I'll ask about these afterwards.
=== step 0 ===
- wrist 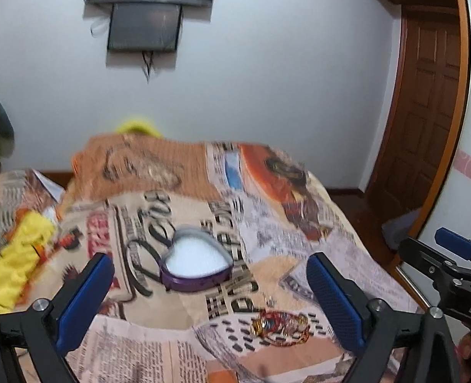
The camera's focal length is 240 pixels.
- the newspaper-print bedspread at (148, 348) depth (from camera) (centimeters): 19
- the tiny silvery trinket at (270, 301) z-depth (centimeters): 27
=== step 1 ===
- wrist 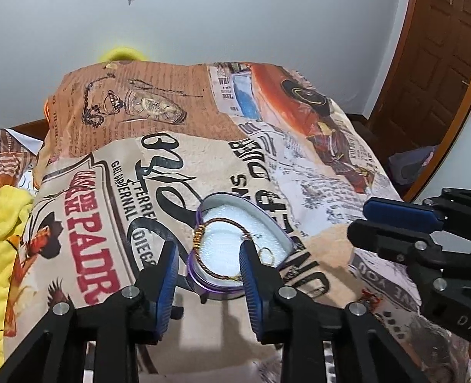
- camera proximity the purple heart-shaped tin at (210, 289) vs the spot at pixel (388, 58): purple heart-shaped tin at (210, 289)
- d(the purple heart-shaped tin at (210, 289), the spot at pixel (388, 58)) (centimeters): 228
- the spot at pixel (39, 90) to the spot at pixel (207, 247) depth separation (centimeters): 66
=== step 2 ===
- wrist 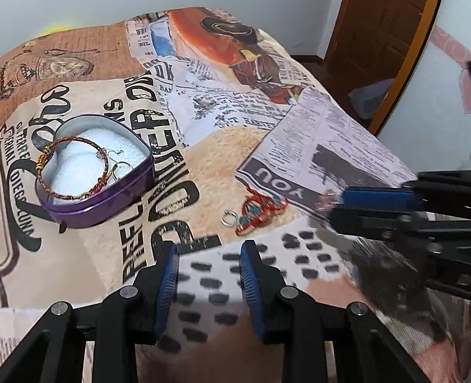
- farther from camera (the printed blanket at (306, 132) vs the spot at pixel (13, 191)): printed blanket at (306, 132)
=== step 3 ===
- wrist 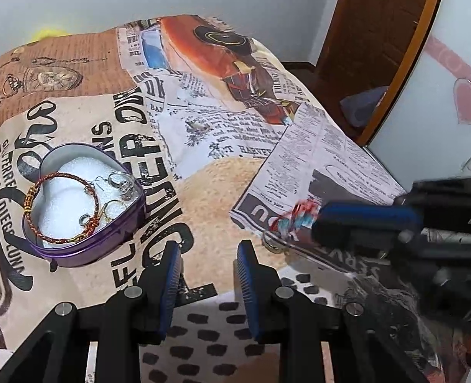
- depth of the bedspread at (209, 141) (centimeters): 23
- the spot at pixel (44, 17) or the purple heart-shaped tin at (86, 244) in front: purple heart-shaped tin at (86, 244)
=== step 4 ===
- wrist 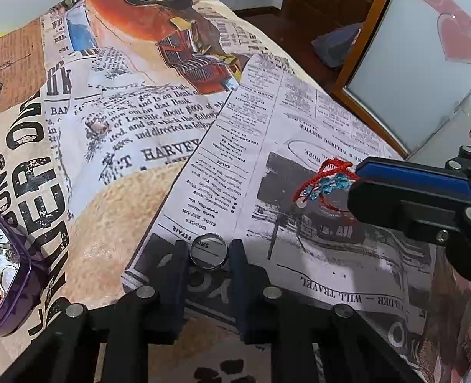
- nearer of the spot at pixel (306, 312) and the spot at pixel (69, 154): spot at pixel (306, 312)
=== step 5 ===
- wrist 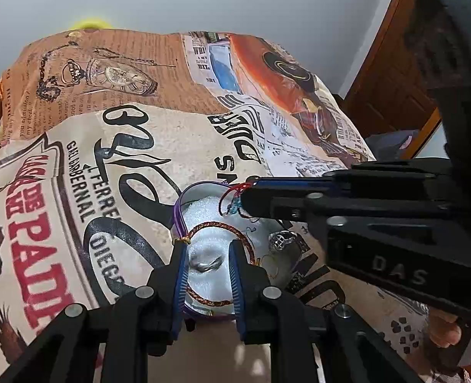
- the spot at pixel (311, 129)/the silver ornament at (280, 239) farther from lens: spot at pixel (311, 129)
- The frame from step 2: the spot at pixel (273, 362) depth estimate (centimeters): 9
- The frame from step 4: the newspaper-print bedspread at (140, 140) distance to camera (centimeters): 15
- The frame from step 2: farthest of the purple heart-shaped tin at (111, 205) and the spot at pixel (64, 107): spot at pixel (64, 107)
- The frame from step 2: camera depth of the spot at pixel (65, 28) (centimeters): 73
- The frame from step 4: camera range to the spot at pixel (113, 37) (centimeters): 34
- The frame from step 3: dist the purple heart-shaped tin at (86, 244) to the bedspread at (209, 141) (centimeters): 15
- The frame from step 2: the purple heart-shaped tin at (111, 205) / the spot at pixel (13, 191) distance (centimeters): 12
